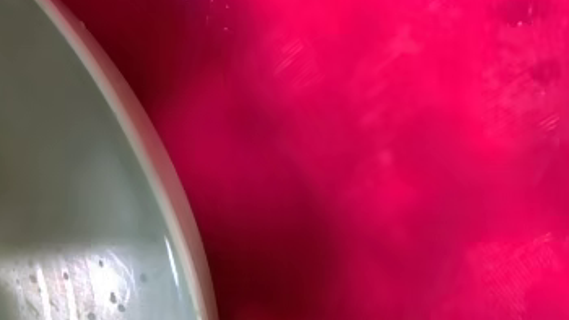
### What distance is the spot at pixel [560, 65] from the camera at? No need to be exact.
8 centimeters

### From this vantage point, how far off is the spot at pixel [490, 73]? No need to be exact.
8 centimeters

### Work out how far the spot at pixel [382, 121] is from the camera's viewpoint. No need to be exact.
8 centimeters

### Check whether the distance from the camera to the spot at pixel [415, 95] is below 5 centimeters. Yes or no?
no

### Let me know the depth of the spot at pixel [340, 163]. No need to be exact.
9 centimeters

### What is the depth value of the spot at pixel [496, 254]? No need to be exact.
8 centimeters

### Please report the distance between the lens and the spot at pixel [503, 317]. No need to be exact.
9 centimeters

